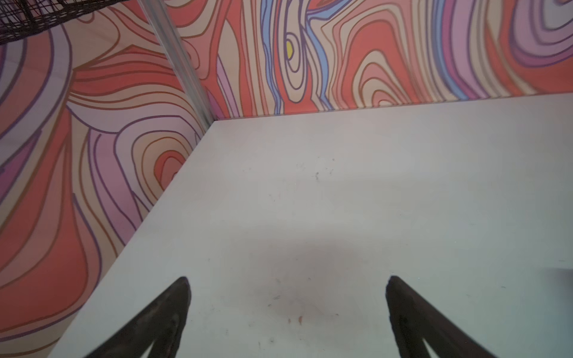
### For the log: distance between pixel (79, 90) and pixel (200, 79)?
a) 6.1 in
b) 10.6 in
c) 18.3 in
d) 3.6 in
b

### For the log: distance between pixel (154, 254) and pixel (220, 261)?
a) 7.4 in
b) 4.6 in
b

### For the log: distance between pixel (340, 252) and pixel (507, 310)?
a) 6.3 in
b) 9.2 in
a

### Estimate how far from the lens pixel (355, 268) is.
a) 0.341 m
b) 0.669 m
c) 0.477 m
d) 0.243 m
d

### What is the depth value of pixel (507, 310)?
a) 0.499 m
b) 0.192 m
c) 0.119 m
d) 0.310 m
b

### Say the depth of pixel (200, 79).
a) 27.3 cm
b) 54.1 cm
b

